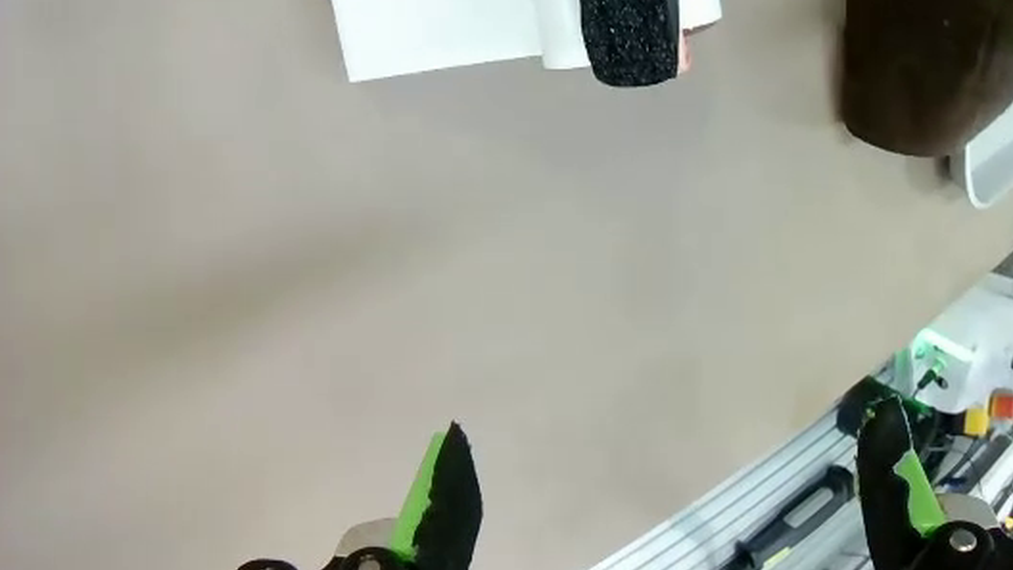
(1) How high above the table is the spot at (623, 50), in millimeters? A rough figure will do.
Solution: 144 millimetres
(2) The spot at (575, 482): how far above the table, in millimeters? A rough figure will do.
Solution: 0 millimetres
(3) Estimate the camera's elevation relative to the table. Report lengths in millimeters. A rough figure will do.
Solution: 282 millimetres
